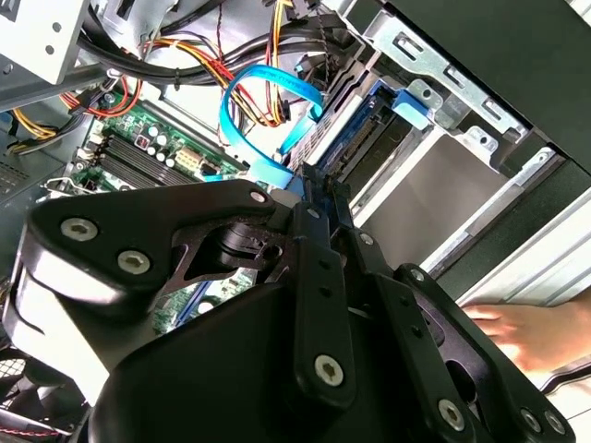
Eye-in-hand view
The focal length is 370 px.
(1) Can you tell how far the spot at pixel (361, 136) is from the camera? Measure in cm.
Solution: The spot at pixel (361, 136) sits about 17.4 cm away.
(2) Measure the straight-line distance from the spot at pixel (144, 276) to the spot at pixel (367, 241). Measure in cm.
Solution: Approximately 7.8 cm.
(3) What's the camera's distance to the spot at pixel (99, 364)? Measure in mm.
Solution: 63 mm or so.
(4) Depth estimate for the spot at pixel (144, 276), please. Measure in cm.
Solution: Depth: 6.9 cm.
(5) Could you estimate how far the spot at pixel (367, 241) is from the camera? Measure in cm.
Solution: Close to 12.6 cm.
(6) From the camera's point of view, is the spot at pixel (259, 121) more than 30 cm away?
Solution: No.
